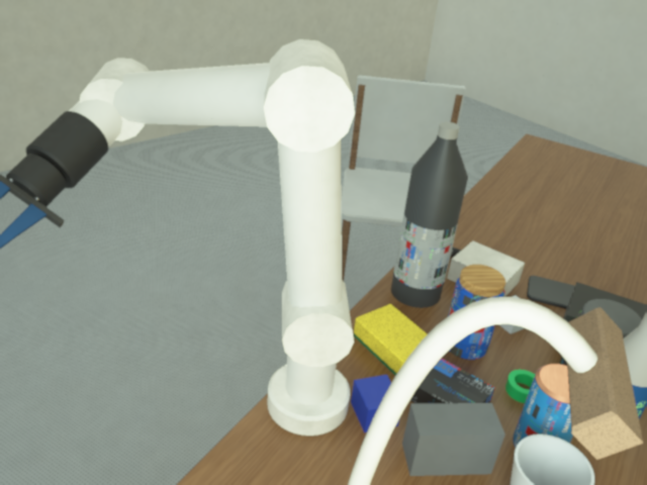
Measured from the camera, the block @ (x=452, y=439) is 28.6 in away.
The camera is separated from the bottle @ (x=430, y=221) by 37.6 in.
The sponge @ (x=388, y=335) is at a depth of 36.2 in.
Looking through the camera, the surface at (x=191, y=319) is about 93.7 in away.
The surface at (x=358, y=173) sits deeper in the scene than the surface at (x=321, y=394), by 69.0 in.
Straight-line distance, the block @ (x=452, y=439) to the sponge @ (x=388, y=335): 8.7 in.
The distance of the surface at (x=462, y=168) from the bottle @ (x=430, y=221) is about 3.7 in.
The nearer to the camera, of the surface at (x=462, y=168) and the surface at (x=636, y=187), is the surface at (x=462, y=168).
